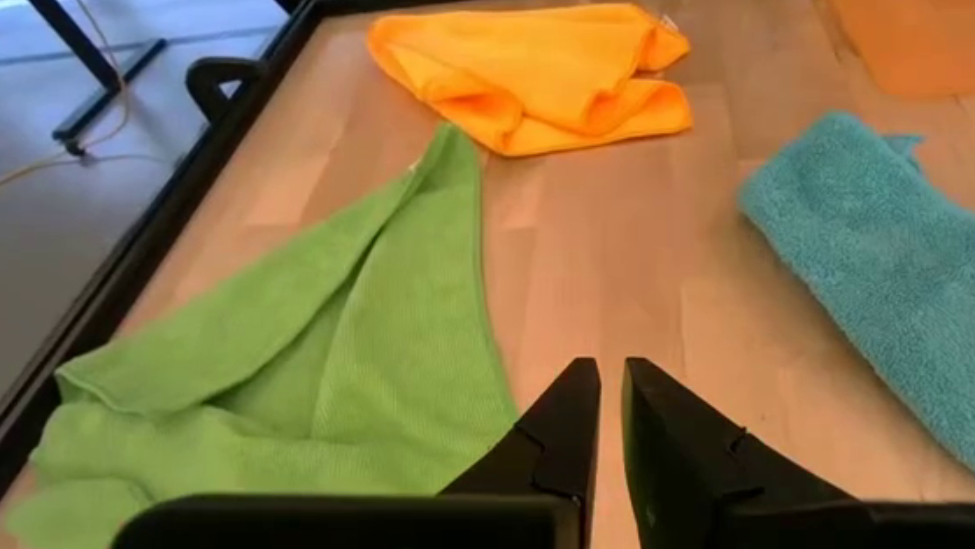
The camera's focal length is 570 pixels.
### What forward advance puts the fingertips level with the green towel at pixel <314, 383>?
around 7.5 inches

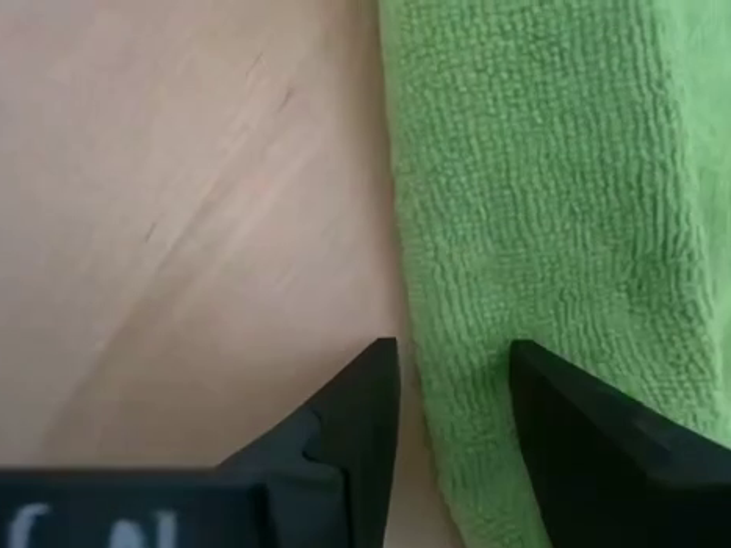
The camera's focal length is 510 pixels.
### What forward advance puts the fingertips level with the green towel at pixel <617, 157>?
around 0.5 inches

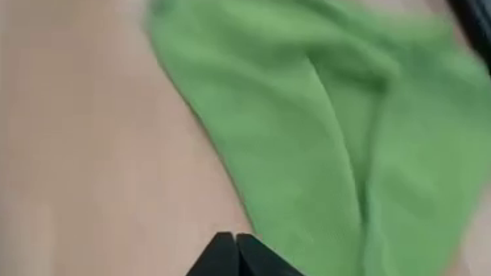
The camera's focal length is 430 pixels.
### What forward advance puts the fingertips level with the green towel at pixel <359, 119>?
around 9.0 inches

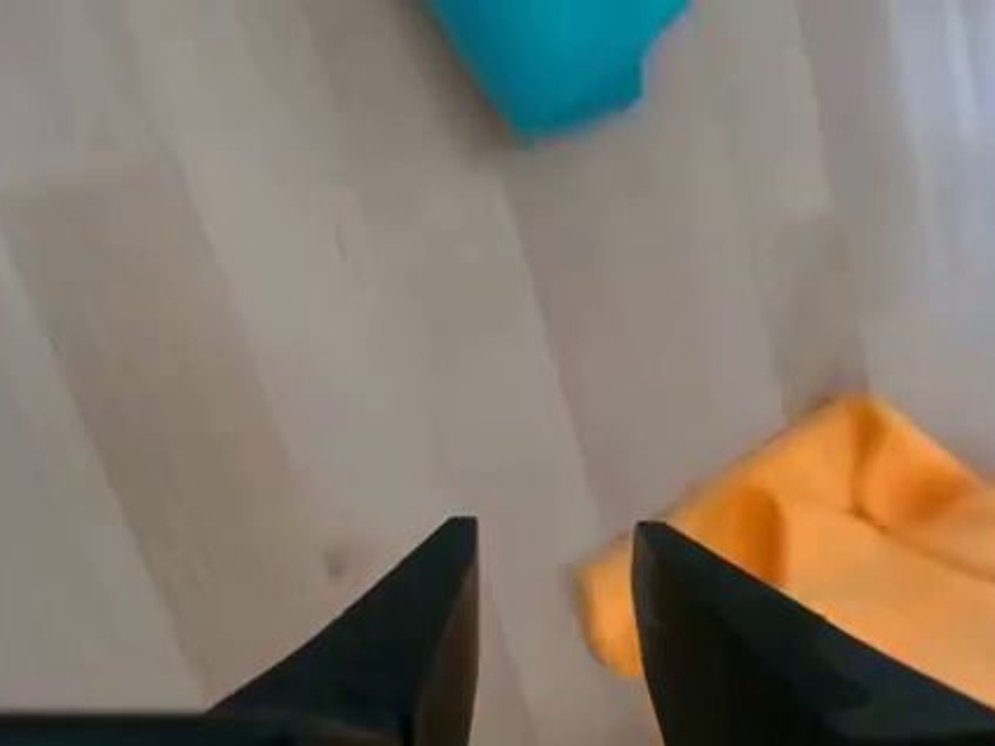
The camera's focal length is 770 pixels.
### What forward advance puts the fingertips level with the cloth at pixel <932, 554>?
around 7.4 inches

